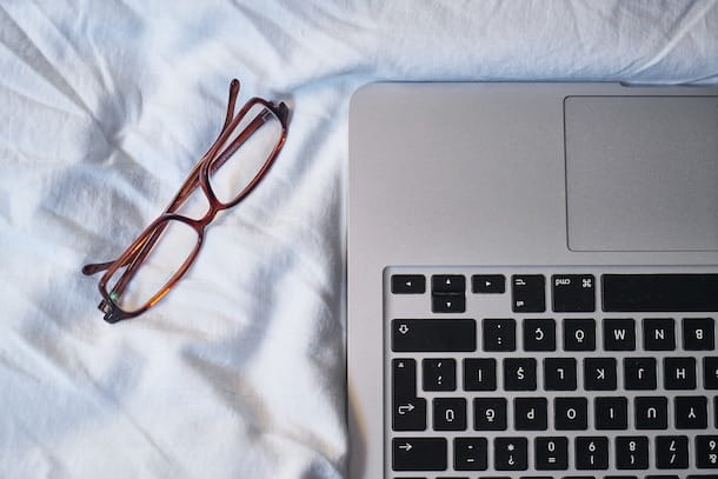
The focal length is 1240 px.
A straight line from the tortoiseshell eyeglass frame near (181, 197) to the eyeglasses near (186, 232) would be 0.017 m long.
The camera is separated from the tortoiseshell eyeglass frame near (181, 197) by 0.606 m.
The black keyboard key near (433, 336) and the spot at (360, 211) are 0.068 m apart.
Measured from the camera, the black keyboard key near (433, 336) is 0.580 m away.
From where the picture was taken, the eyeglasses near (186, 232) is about 0.608 m away.
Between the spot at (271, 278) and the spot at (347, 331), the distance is 0.047 m.
